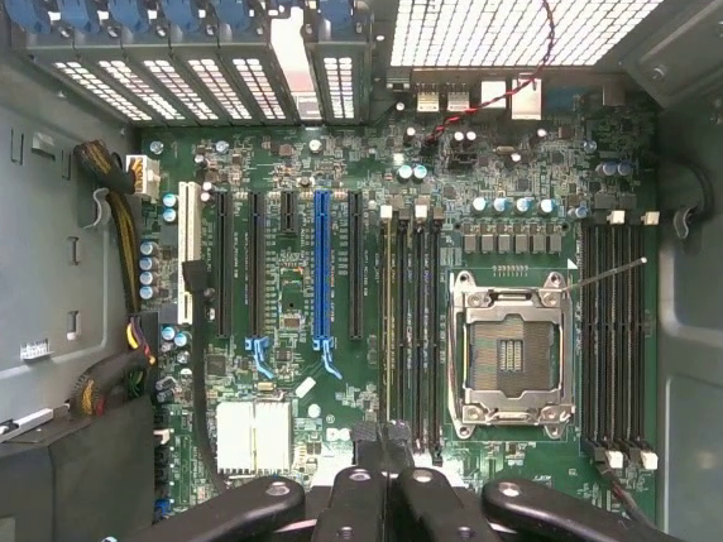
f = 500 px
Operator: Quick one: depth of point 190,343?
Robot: It's about 30.9 centimetres away.
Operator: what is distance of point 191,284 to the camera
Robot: Somewhere near 28.6 centimetres.
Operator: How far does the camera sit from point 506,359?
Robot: Roughly 30.6 centimetres.
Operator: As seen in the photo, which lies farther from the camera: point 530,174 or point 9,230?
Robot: Point 530,174 is more distant.
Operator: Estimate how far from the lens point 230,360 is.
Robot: Roughly 31.0 centimetres.
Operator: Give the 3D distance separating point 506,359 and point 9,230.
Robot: approx 26.7 centimetres
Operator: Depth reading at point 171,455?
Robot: About 30.9 centimetres from the camera.
